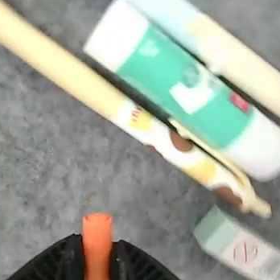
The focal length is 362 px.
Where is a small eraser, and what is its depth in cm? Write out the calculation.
Position in the image: (258, 259)
Edge pixels: (246, 278), (269, 243)
Size in the image = √((269 - 246)² + (278 - 243)²) = 42 px
Physical size ≈ 1.8 cm
Distance from the camera = focal length × physical size / size in the image = 362 × 1.8 / 42 = 15.5 cm
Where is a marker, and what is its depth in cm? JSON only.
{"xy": [96, 239], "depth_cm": 11.7}
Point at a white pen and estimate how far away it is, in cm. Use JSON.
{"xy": [262, 82], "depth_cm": 13.6}
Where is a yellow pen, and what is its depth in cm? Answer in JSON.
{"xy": [61, 74], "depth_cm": 12.6}
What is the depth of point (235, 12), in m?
0.133
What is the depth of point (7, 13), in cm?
11.9
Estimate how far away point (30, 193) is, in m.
0.149
